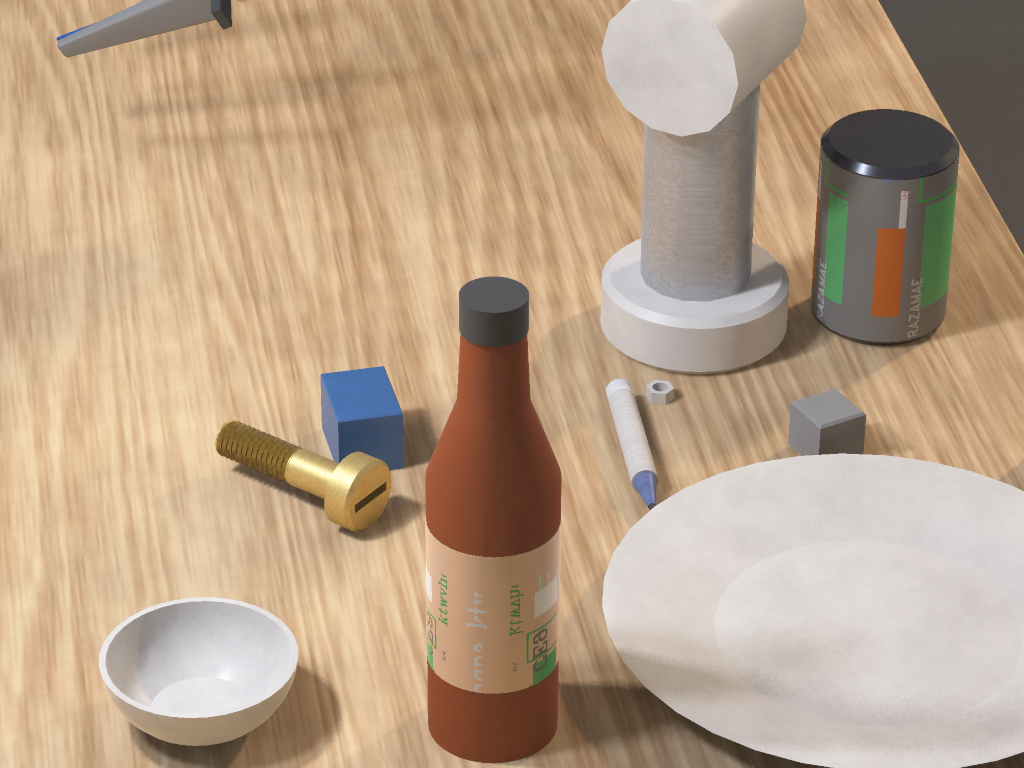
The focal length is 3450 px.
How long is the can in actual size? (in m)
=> 0.13
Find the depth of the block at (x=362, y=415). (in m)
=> 1.75
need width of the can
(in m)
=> 0.07
